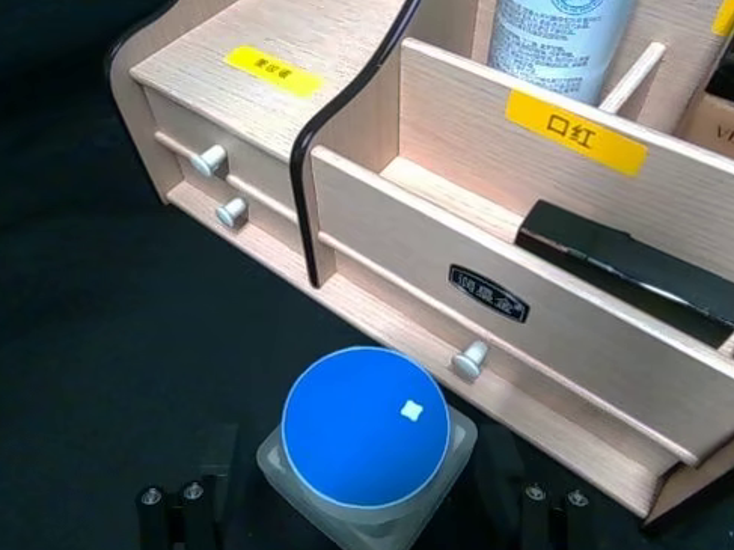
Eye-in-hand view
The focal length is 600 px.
Q1. How wide is the round blue lid from the gripper's point of view?
A1. Approx. 5.3 centimeters

